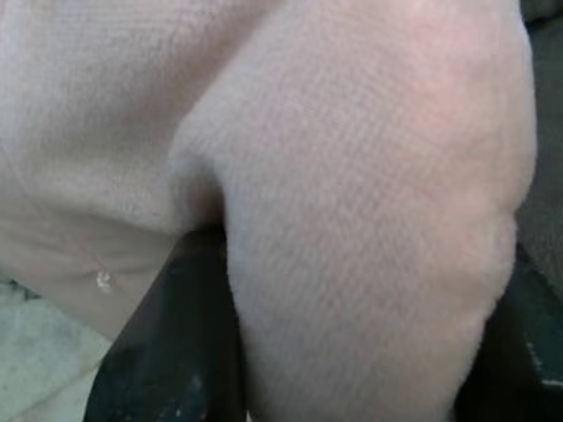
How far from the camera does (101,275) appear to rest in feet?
0.392

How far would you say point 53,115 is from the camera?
0.083 metres

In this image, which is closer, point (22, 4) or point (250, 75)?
point (250, 75)

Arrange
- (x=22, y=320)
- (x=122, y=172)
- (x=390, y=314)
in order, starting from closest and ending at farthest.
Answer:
(x=390, y=314) → (x=122, y=172) → (x=22, y=320)

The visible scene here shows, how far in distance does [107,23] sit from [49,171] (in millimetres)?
28

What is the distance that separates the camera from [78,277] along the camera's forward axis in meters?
0.128

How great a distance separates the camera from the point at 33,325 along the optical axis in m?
0.744

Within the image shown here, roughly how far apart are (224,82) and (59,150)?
0.114 ft

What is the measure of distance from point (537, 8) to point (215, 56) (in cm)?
35.9

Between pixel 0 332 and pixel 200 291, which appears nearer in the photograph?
pixel 200 291

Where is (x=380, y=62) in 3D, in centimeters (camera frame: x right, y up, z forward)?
(1.0, 1.5, 5.7)

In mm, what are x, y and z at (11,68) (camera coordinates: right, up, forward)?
(-43, 23, 88)

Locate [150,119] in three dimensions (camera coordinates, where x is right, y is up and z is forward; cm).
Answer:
(-1.8, 1.2, 7.4)

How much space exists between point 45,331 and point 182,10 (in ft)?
2.505

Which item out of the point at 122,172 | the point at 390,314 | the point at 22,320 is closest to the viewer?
the point at 390,314

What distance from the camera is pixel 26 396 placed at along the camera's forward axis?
0.694 m

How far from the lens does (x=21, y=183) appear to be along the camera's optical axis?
0.316 feet

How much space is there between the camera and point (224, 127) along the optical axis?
6.3 cm

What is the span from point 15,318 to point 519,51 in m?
0.822

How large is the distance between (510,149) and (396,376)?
0.027m

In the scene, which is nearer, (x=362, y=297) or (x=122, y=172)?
(x=362, y=297)

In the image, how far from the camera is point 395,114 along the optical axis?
56 mm

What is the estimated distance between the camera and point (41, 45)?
83 mm
